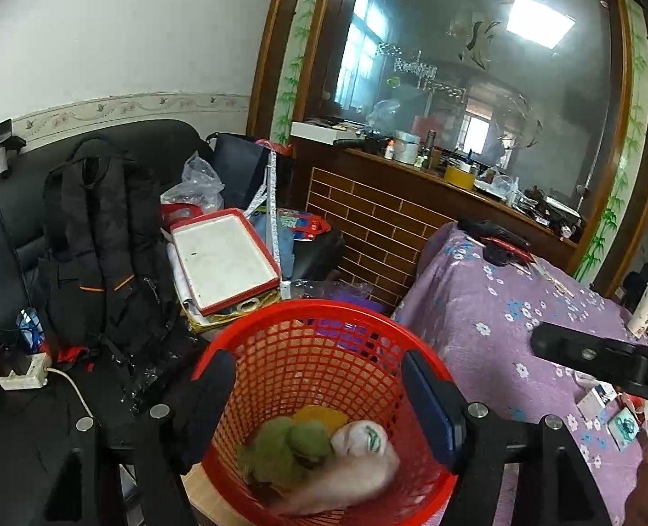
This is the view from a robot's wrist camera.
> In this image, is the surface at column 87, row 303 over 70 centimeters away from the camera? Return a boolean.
false
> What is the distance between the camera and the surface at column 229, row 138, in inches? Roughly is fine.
36
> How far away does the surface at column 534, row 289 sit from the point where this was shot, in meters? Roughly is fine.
0.50
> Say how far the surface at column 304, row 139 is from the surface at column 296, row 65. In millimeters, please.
415
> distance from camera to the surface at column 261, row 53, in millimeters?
998
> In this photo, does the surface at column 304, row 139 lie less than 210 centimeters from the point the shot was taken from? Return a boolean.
true
